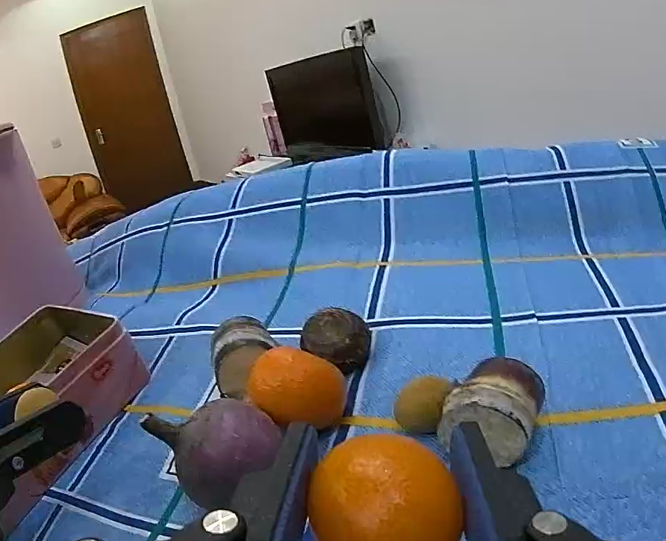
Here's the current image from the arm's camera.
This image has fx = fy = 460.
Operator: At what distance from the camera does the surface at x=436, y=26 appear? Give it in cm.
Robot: About 145.5 cm from the camera.
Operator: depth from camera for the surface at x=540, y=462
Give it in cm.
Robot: Maybe 16.2 cm.
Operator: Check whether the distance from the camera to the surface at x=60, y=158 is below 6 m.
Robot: Yep.
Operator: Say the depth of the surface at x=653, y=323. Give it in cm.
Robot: Roughly 21.1 cm from the viewpoint.
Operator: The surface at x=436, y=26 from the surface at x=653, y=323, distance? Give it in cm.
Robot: They're about 155.2 cm apart.
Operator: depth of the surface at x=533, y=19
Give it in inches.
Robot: 45.2 in, roughly.
